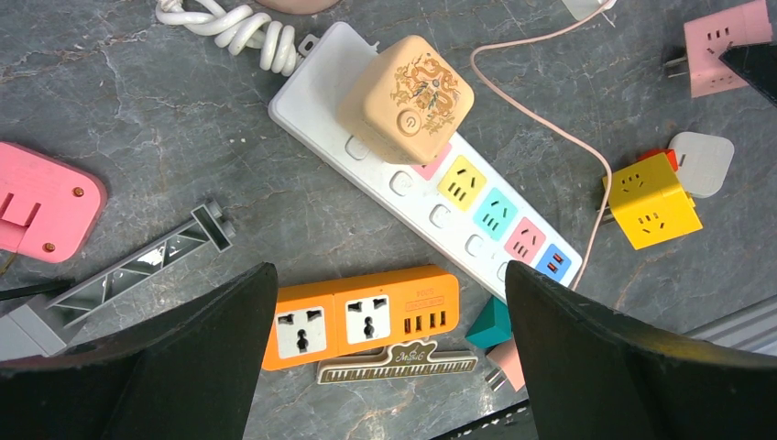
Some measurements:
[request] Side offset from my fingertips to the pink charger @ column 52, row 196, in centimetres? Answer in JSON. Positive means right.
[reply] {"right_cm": -19.2}
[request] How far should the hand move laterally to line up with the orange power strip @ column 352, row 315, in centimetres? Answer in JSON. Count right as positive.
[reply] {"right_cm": -2.9}
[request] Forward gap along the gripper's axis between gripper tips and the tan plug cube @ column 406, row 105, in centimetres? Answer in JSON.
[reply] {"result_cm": 10.8}
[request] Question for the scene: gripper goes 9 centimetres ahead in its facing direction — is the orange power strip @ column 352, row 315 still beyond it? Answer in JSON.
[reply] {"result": false}
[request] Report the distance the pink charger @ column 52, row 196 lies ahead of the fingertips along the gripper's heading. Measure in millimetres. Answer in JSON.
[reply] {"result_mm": 74}
